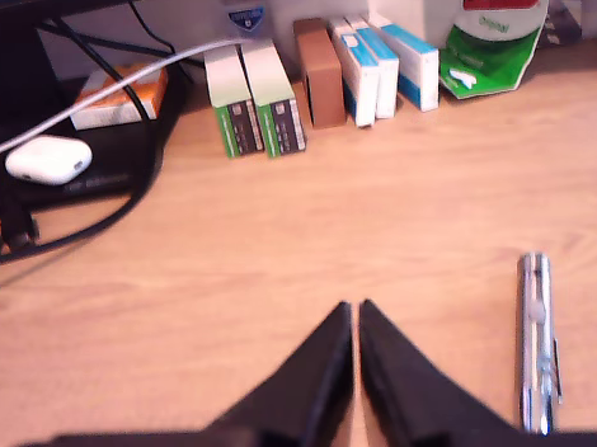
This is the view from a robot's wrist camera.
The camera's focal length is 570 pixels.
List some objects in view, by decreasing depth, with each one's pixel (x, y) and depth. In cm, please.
1. blue white box: [418, 80], 49.1 cm
2. brown box: [320, 66], 47.4 cm
3. blue white box: [388, 61], 47.3 cm
4. blue white box: [361, 71], 46.8 cm
5. green white box: [231, 99], 44.9 cm
6. green white box: [278, 117], 44.5 cm
7. silver pen: [540, 382], 24.2 cm

